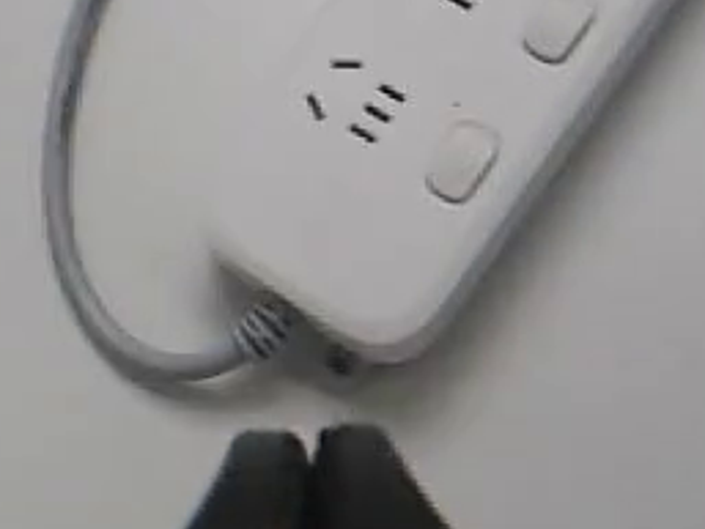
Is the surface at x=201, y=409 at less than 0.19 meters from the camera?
no
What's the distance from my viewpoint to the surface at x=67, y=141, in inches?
~15.2 inches
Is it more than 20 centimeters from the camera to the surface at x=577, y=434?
yes
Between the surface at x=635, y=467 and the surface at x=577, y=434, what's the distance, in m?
~0.015 meters
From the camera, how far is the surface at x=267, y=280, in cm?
~32.9 centimeters
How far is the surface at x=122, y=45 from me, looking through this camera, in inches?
~15.3 inches
